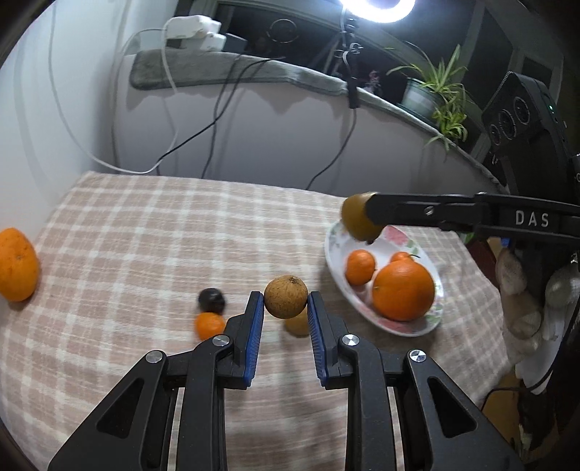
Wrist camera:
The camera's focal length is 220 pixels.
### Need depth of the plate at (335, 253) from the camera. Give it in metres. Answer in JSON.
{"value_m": 0.242}

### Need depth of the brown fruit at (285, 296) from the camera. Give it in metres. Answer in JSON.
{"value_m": 0.114}

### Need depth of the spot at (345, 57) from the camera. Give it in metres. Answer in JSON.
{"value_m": 0.345}

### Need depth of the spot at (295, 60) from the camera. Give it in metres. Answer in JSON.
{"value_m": 0.393}

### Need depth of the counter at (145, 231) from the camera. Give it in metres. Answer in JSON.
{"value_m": 0.216}

